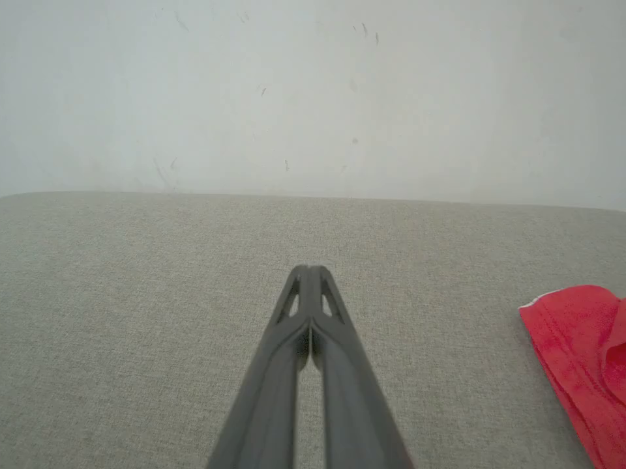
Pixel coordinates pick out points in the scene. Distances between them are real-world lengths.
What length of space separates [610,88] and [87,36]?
2.657ft

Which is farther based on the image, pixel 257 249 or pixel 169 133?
pixel 169 133

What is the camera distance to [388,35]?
0.45m

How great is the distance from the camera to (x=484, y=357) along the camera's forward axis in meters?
0.23

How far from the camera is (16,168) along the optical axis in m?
0.69

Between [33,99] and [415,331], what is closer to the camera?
[415,331]

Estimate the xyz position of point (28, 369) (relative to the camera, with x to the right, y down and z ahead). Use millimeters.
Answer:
(-208, 99, 228)

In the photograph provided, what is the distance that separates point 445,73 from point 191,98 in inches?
16.10

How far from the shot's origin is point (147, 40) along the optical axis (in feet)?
1.64

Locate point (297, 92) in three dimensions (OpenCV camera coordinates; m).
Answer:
(-0.026, -0.228, 0.515)

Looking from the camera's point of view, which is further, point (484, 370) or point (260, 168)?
point (260, 168)

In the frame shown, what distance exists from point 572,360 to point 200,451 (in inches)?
9.22

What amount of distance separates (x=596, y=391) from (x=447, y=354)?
8.4 centimetres

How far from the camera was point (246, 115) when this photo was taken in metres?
0.55

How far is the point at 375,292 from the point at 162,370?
0.17 metres

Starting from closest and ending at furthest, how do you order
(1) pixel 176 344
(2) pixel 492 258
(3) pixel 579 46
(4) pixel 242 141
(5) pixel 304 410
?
(5) pixel 304 410
(1) pixel 176 344
(2) pixel 492 258
(3) pixel 579 46
(4) pixel 242 141

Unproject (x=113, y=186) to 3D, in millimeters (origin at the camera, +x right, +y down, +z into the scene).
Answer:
(-423, -102, 679)

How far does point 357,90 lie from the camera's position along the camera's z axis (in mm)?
501

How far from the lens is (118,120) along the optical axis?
58.9 cm

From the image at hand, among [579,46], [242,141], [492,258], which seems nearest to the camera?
[492,258]

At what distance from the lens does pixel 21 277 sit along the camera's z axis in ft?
1.02

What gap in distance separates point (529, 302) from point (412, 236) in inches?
4.97

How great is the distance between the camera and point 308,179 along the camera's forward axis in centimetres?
60.3
